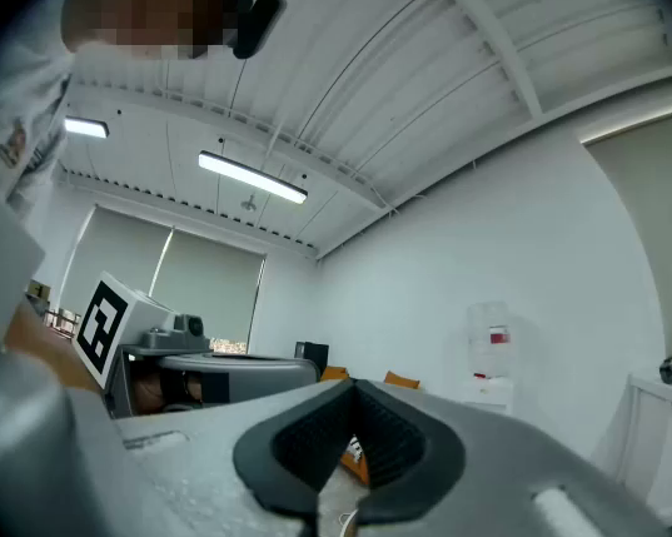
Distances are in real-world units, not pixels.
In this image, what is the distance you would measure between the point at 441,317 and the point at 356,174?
184.7 cm

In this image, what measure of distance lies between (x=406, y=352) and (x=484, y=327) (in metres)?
0.90

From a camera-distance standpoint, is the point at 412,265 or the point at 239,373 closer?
the point at 239,373

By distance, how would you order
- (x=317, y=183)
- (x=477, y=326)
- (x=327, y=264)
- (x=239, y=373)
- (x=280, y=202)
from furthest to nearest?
(x=327, y=264) > (x=280, y=202) > (x=317, y=183) > (x=477, y=326) > (x=239, y=373)

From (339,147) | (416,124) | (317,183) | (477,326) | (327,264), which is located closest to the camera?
(477,326)

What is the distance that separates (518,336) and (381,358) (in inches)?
53.69

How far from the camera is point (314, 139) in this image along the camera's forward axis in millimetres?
1804

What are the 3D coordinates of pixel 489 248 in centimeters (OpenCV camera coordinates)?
(122.6, -18.6, 122.9)

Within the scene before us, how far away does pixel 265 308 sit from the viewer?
3.29m

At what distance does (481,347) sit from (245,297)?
11.317 ft

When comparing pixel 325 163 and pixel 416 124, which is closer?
pixel 416 124

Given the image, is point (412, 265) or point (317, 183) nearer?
point (412, 265)

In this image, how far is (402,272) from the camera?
2.01m

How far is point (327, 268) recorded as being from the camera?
366.7 centimetres

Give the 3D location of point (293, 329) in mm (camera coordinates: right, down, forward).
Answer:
(-804, 1126, 3368)

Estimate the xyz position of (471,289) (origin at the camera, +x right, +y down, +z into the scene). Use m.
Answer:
(1.081, 0.156, 1.281)

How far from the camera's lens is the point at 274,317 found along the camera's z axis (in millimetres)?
3306

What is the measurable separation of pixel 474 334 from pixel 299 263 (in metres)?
3.39

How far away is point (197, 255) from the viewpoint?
118.23 inches

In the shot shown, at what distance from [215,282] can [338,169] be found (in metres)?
2.70

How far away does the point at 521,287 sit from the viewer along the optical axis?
3.096 ft

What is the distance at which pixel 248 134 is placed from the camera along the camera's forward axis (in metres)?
1.60

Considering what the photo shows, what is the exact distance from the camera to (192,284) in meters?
2.85
